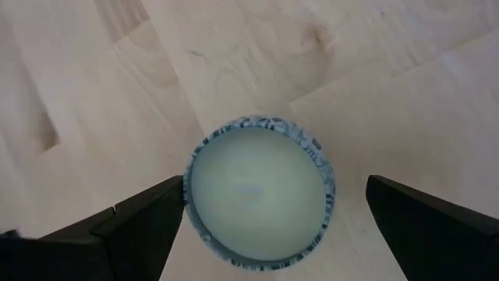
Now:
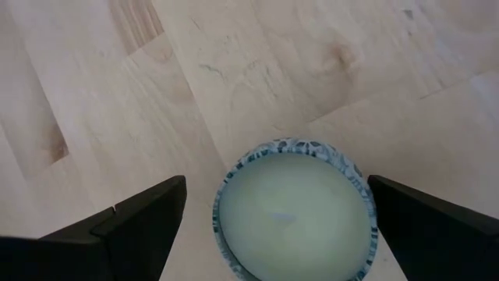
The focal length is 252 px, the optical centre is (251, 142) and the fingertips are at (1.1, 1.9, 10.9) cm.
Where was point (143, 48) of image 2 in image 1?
[129, 36]
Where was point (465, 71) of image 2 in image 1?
[434, 48]
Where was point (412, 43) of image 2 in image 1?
[384, 22]
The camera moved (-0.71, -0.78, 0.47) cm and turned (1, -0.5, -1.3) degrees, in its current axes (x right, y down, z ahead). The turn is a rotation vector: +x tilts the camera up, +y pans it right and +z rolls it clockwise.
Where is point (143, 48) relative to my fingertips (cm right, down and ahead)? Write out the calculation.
In image 1: (129, 36)
Lens distortion: small
With the camera's turn undone = (129, 36) rotated by (-1, 0.5, 1.3) degrees = (135, 39)
Shift in y = 39 - 48 = -9 px, too small to triangulate
Depth ≈ 14.2 cm
Right of the camera = (x - centre x) × depth / focal length = (143 - 251) × 14.2 / 252 = -6.1 cm
Down from the camera = (y - centre y) × depth / focal length = (48 - 142) × 14.2 / 252 = -5.3 cm
Offset = (right, down, depth) - fingertips = (-6.1, -5.3, 14.2) - (1.1, 1.9, 10.9) = (-7.2, -7.2, 3.3) cm
Between the fingers? no
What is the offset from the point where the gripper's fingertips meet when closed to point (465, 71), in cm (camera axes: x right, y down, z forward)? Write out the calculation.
In image 1: (434, 48)
Lens distortion: small
With the camera's turn undone = (434, 48) rotated by (-1, 0.5, 1.3) degrees = (438, 57)
Shift in x = 438 - 465 = -27 px
Pixels from centre = 438 - 251 = 187 px
Depth = (focal length × move right - pixels from centre × move ahead) / shift = (252 × (-0.71) - 187 × 0.47) / (-27) = (-178.92 - 87.89) / (-27) = -266.81 / (-27) = 9.9 cm
Right of the camera = (x - centre x) × depth / focal length = (465 - 251) × 9.9 / 252 = 8.4 cm
Down from the camera = (y - centre y) × depth / focal length = (71 - 142) × 9.9 / 252 = -2.8 cm
Offset = (right, down, depth) - fingertips = (8.4, -2.8, 9.9) - (1.1, 1.9, 10.9) = (7.3, -4.7, -1.0) cm
Between the fingers? no
